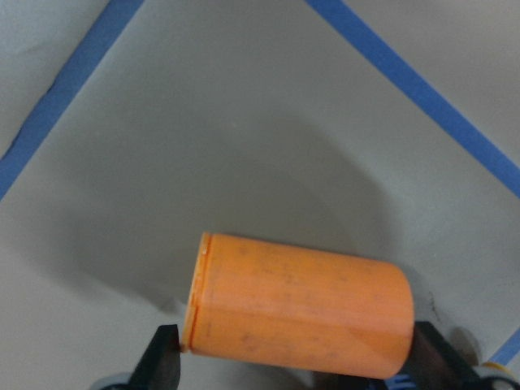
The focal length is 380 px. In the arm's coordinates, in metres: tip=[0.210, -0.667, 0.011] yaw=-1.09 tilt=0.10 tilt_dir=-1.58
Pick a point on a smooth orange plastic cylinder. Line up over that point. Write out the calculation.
Smooth orange plastic cylinder: pixel (270, 304)
Going straight down, the gripper lands at: (291, 331)
Gap right in the image ≈ -0.010 m
Gap up in the image ≈ 0.023 m
Image right, in the arm's axes = (cos(yaw), sin(yaw)) = (cos(-1.09), sin(-1.09)) = (0.462, -0.887)
Image up, in the arm's axes = (-sin(yaw), cos(yaw)) = (0.887, 0.462)
Move = gap right · image right + gap up · image up = -0.010 · (0.462, -0.887) + 0.023 · (0.887, 0.462) = (0.016, 0.019) m
Target = tip + move = (0.210, -0.667) + (0.016, 0.019) = (0.226, -0.648) m
Distance to move = √(0.016² + 0.019²) = 0.025 m
Already lined up (within 0.02 m)? 0.025 ≥ 0.02, so no
